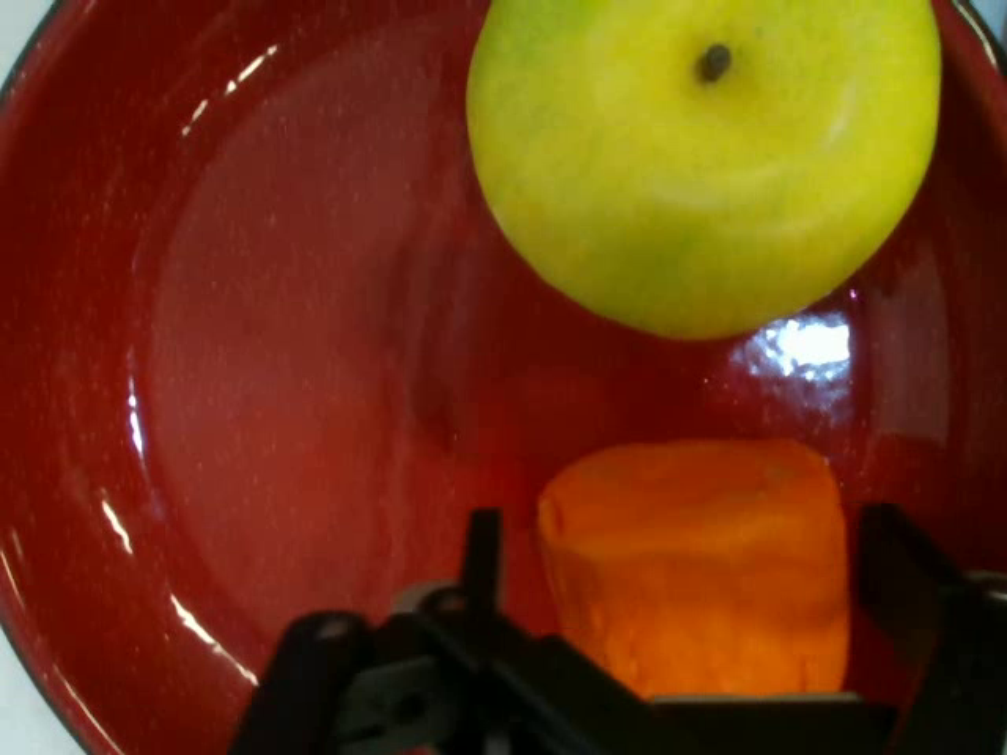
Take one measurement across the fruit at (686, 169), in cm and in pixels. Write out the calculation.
Actual size ≈ 8.5 cm
Edge pixels: (475, 169), (925, 169)
Size in the image = 925 - 475 = 450 px
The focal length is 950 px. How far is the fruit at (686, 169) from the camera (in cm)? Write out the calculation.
Distance from the camera = focal length * actual size / size in the image = 950 * 8.5 / 450 = 17.9 cm
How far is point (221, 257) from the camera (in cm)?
23.9
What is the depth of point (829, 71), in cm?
16.4
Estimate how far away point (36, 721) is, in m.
0.26
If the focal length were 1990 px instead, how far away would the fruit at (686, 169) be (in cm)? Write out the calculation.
Distance from the camera = focal length * actual size / size in the image = 1990 * 8.5 / 450 = 37.6 cm
